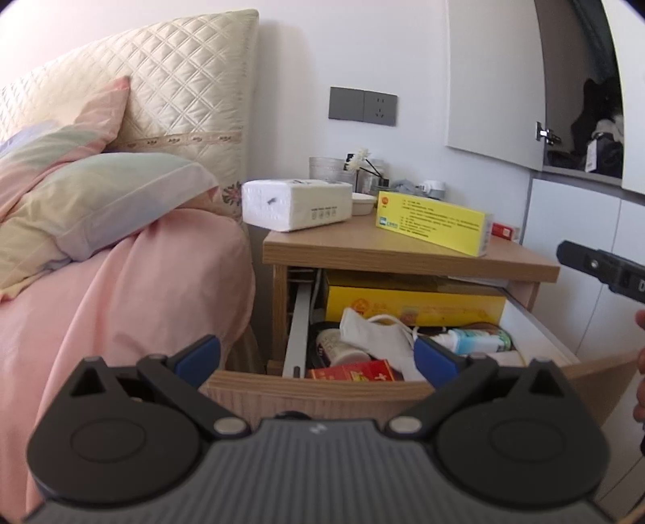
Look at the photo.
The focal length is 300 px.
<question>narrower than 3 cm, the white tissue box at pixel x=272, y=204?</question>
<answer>No</answer>
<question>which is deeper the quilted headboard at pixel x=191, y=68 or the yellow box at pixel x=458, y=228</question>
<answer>Measured from the camera, the farther of the quilted headboard at pixel x=191, y=68 and the yellow box at pixel x=458, y=228 is the quilted headboard.</answer>
